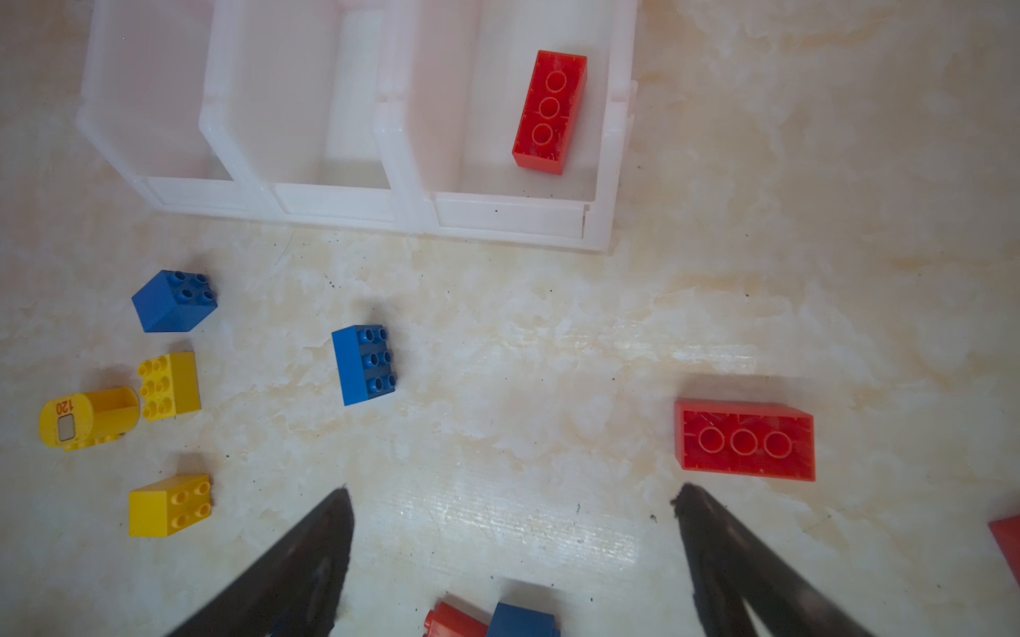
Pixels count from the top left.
The width across the red lego near (558, 76) works out to 3.5 centimetres.
Straight-line distance, the yellow lego near (168, 505) to the red lego near (558, 76): 40.2 centimetres.
Comparing how far the red lego near (558, 76) and the blue lego near (175, 299) are from the camera, the nearer is the red lego.
Judging by eye, the yellow lego near (168, 505) is 26.9 centimetres from the camera.
